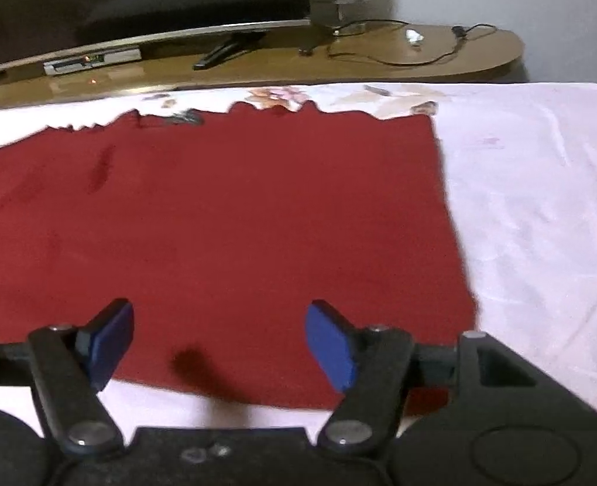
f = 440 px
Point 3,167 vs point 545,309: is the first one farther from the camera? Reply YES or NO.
YES
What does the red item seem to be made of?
Soft fabric
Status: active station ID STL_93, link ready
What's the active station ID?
STL_93
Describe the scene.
A dark red cloth lies spread out on a pale sheet with some floral print. Behind it is a brown stand holding a dark screen, a small silver device and some black cable. Black gripper fingers with blue pads reach in from the bottom of the view.
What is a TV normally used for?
It is used for watching shows, films and other video.
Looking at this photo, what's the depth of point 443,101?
40.4 centimeters
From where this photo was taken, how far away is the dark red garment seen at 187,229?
26.7 centimeters
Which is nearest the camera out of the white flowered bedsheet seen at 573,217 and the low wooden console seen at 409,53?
The white flowered bedsheet
